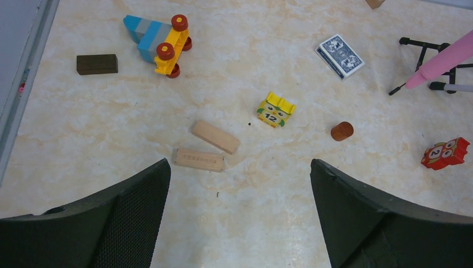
Operator: left or right of the gripper, the brown cylinder at <342, 130>? Tell me briefly.
Robot: For the brown cylinder at <342, 130>, it's right.
Operator: Estimate the camera's range to the brown cylinder at <342, 130>. Tell me briefly.
Robot: It's 42.8 cm away.
